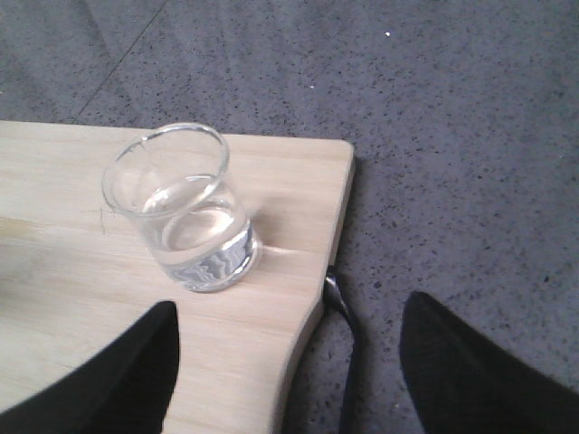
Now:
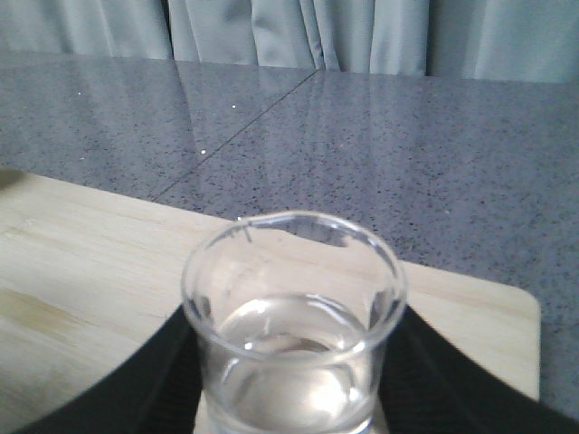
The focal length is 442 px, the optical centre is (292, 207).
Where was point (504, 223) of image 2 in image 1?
[353, 88]
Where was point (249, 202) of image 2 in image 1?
[154, 108]
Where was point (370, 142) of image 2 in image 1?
[254, 29]
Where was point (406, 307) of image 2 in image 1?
on the gripper
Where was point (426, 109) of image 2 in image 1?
out of view
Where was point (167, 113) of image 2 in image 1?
[66, 29]
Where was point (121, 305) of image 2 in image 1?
[67, 208]
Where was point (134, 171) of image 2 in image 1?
[50, 96]
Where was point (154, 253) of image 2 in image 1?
[82, 166]
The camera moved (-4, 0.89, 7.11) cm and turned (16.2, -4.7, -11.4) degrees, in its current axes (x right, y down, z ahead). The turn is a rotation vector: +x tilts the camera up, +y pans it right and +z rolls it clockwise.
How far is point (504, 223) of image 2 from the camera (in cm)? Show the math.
Same point in image 1: (353, 88)
Lens distortion: small
Corrected for the turn = (353, 88) rotated by (-16.2, 4.7, 11.4) degrees = (398, 232)
Disparity in x = 398 − 504 = -106 px
Pixels from centre = 398 − 292 = 106 px
Depth = (focal length × move right − pixels from centre × move ahead) / disparity = (442 × (-4) − 106 × 7.11) / (-106) = (-1768 − 753.66) / (-106) = -2521.66 / (-106) = 23.8 cm
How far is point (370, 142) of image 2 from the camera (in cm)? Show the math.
Same point in image 1: (254, 29)
Lens distortion: small
Corrected for the turn = (254, 29) rotated by (-16.2, 4.7, 11.4) degrees = (313, 162)
Disparity in x = 313 − 370 = -57 px
Pixels from centre = 313 − 292 = 21 px
Depth = (focal length × move right − pixels from centre × move ahead) / disparity = (442 × (-4) − 21 × 7.11) / (-57) = (-1768 − 149.31) / (-57) = -1917.31 / (-57) = 33.6 cm
